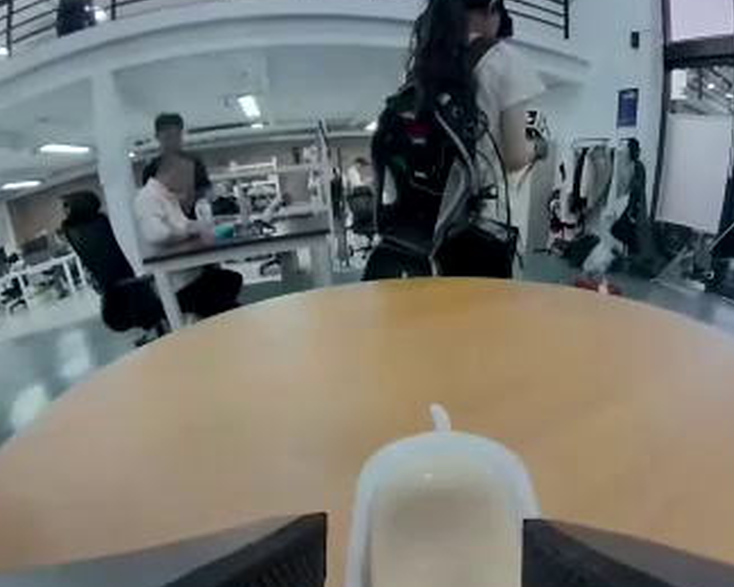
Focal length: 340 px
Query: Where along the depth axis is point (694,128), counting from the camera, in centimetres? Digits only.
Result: 217.2
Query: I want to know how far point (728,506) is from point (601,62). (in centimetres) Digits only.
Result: 419.4
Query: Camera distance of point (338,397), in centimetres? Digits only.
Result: 31.6
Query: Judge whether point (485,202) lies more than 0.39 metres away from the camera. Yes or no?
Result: yes
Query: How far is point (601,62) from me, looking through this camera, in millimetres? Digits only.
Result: 2734
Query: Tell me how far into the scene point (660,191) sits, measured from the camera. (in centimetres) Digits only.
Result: 258.5
